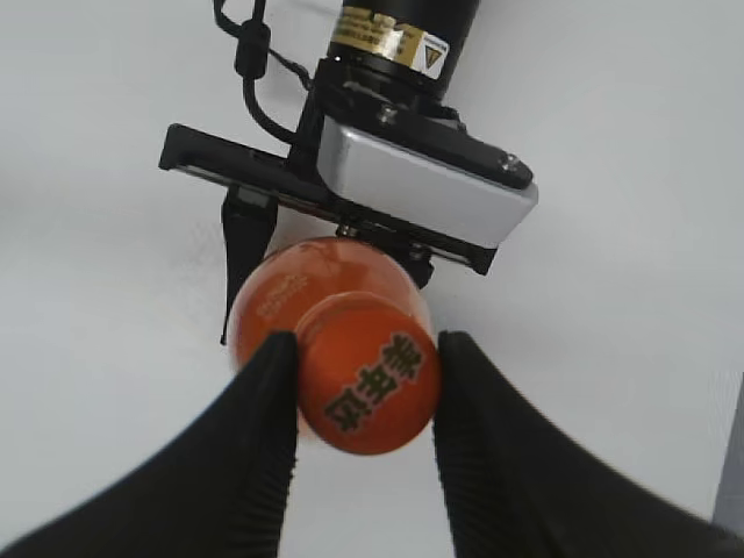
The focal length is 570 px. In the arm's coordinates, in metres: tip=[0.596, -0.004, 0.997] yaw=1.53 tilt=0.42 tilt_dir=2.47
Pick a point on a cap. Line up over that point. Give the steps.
Cap: at (369, 390)
Going straight down, the gripper lands at: (368, 379)
Error right in the picture ≈ -0.003 m
Error up in the picture ≈ 0.003 m
Picture right, in the arm's axes = (cos(yaw), sin(yaw)) = (cos(1.53), sin(1.53)) = (0.041, 0.999)
Picture up, in the arm's axes = (-sin(yaw), cos(yaw)) = (-0.999, 0.041)
Move = error right × picture right + error up × picture up = -0.003 × (0.041, 0.999) + 0.003 × (-0.999, 0.041) = (-0.003, -0.003) m
Goal = tip + move = (0.596, -0.004) + (-0.003, -0.003) = (0.593, -0.007) m
Length of the move = √((-0.003)² + (-0.003)²) = 0.004 m
Lined up before the move (within 0.02 m)? 0.004 < 0.02, so yes
